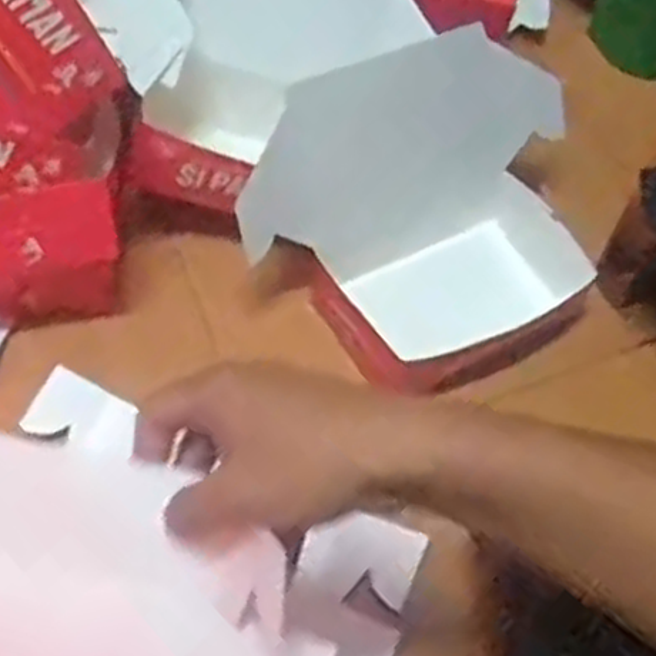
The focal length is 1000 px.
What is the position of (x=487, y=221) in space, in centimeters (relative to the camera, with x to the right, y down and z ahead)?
(12.3, -8.2, 76.9)

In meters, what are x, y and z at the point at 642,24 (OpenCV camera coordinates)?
(0.332, -0.319, 1.030)

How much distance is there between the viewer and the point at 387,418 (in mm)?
417

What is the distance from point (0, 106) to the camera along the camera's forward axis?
0.592m

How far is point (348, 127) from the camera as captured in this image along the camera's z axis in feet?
2.315

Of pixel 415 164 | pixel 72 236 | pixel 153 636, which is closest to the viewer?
pixel 153 636

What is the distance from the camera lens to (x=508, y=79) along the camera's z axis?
0.744 meters

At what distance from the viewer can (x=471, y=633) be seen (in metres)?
0.639

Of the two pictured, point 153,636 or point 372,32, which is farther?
point 372,32

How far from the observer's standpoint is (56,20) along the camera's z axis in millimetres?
569

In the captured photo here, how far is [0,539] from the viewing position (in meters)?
0.503

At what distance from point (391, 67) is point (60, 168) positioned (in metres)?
0.244

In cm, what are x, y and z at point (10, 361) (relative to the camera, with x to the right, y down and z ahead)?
(-22.0, 2.2, 70.3)

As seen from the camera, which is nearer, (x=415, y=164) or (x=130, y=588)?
(x=130, y=588)

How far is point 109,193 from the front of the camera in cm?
64.9

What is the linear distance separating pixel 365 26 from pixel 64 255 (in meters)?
0.313

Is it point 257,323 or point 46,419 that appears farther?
point 257,323

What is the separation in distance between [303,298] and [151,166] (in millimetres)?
153

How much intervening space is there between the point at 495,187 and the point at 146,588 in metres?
0.405

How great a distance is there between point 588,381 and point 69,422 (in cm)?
41.6

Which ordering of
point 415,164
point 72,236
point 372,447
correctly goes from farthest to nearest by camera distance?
point 415,164 > point 72,236 > point 372,447

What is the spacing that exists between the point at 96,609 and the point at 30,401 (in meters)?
0.205

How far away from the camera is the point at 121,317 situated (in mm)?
747
